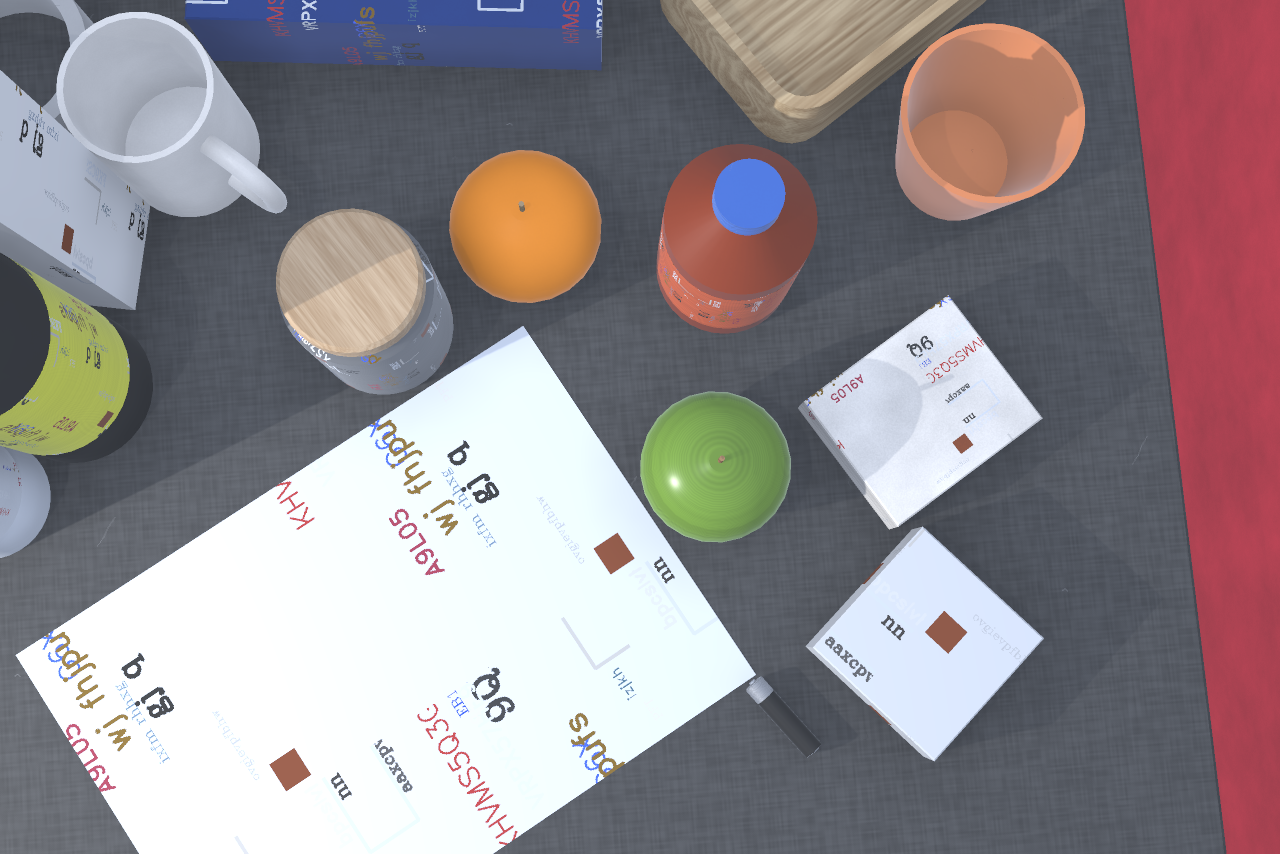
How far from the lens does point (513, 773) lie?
30.82 inches

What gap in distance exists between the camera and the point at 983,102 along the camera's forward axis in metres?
0.809

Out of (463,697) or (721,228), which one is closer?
(721,228)

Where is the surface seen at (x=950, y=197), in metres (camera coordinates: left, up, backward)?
(-0.145, 0.108, -0.749)

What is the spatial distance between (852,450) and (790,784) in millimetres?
167

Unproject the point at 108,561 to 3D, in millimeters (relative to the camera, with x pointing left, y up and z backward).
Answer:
(263, -66, -790)

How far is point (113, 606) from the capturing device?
0.787 metres

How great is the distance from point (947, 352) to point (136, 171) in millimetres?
393

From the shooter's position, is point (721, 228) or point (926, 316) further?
point (926, 316)

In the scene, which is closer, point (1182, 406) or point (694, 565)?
point (694, 565)

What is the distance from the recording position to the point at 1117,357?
814 millimetres

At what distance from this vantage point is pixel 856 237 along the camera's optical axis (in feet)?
2.685

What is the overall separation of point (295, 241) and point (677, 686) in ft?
0.936

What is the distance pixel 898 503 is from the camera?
0.776 m

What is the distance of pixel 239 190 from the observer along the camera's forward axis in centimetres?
78.7

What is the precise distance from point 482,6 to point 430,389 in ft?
0.620

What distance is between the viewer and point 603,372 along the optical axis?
2.648ft
